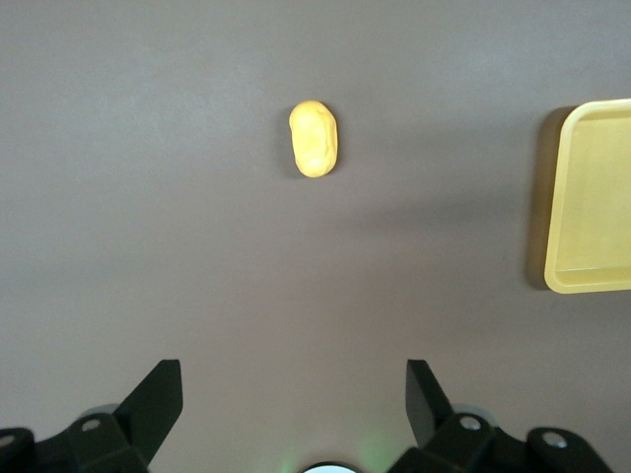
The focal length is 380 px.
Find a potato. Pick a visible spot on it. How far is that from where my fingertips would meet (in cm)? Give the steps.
Where the fingertips would meet: pixel (294, 385), depth ≈ 16.4 cm
Potato: pixel (315, 140), depth ≈ 45.3 cm
Forward = object depth - fingertip depth = 45.3 - 16.4 = 28.9 cm
Right of the fingertips ≈ 0.7 cm
Down from the fingertips ≈ -18.1 cm
Total distance = sqrt(forward^2 + right^2 + down^2) = sqrt(28.9^2 + 0.7^2 + (-18.1)^2) = 34.1 cm
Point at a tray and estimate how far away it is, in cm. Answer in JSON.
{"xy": [552, 277], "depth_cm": 53.9}
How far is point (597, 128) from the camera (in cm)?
49.8
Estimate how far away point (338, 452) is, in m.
0.659
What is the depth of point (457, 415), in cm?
11.1
